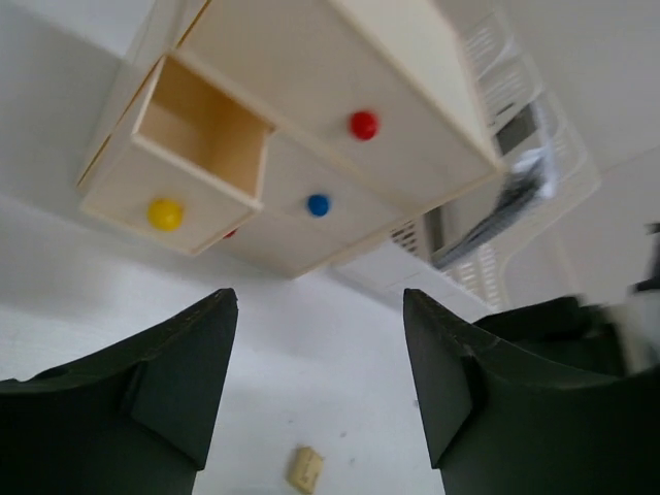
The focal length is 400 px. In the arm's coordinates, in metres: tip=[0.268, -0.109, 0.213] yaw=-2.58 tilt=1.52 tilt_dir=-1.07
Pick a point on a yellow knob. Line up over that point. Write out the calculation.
Yellow knob: at (166, 211)
Going straight down, the gripper lands at: (109, 402)
Error right in the image ≈ -0.036 m, ignoring height (the point only appears right of the landing spot because of the viewpoint)
Error up in the image ≈ 0.071 m
Image right, in the arm's axes = (cos(yaw), sin(yaw)) = (cos(-2.58), sin(-2.58)) = (-0.846, -0.533)
Image up, in the arm's axes = (-sin(yaw), cos(yaw)) = (0.533, -0.846)
Move = error right × image right + error up × image up = -0.036 × (-0.846, -0.533) + 0.071 × (0.533, -0.846) = (0.068, -0.041) m
Goal = tip + move = (0.268, -0.109) + (0.068, -0.041) = (0.336, -0.150) m
Length of the move = √(0.068² + (-0.041)²) = 0.079 m
Already lined up (within 0.02 m)? 0.079 ≥ 0.02, so no
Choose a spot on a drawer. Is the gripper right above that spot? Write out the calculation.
Drawer: at (296, 174)
Going straight down, the gripper lands at: (109, 402)
Error right in the image ≈ 0.044 m
Error up in the image ≈ 0.149 m
Image right, in the arm's axes = (cos(yaw), sin(yaw)) = (cos(-2.58), sin(-2.58)) = (-0.846, -0.533)
Image up, in the arm's axes = (-sin(yaw), cos(yaw)) = (0.533, -0.846)
Move = error right × image right + error up × image up = 0.044 × (-0.846, -0.533) + 0.149 × (0.533, -0.846) = (0.042, -0.150) m
Goal = tip + move = (0.268, -0.109) + (0.042, -0.150) = (0.310, -0.259) m
Length of the move = √(0.042² + (-0.150)²) = 0.156 m
Lined up (within 0.02 m)? 0.156 ≥ 0.02, so no
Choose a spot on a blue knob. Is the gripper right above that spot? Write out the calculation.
Blue knob: at (320, 203)
Going straight down, the gripper lands at: (109, 402)
Error right in the image ≈ 0.075 m
Error up in the image ≈ 0.144 m
Image right, in the arm's axes = (cos(yaw), sin(yaw)) = (cos(-2.58), sin(-2.58)) = (-0.846, -0.533)
Image up, in the arm's axes = (-sin(yaw), cos(yaw)) = (0.533, -0.846)
Move = error right × image right + error up × image up = 0.075 × (-0.846, -0.533) + 0.144 × (0.533, -0.846) = (0.013, -0.162) m
Goal = tip + move = (0.268, -0.109) + (0.013, -0.162) = (0.281, -0.271) m
Length of the move = √(0.013² + (-0.162)²) = 0.163 m
Lined up (within 0.02 m)? 0.163 ≥ 0.02, so no
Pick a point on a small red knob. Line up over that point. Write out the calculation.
Small red knob: at (365, 124)
Going straight down, the gripper lands at: (109, 402)
Error right in the image ≈ 0.040 m
Error up in the image ≈ 0.138 m
Image right, in the arm's axes = (cos(yaw), sin(yaw)) = (cos(-2.58), sin(-2.58)) = (-0.846, -0.533)
Image up, in the arm's axes = (-sin(yaw), cos(yaw)) = (0.533, -0.846)
Move = error right × image right + error up × image up = 0.040 × (-0.846, -0.533) + 0.138 × (0.533, -0.846) = (0.040, -0.138) m
Goal = tip + move = (0.268, -0.109) + (0.040, -0.138) = (0.308, -0.247) m
Length of the move = √(0.040² + (-0.138)²) = 0.144 m
Already lined up (within 0.02 m)? 0.144 ≥ 0.02, so no
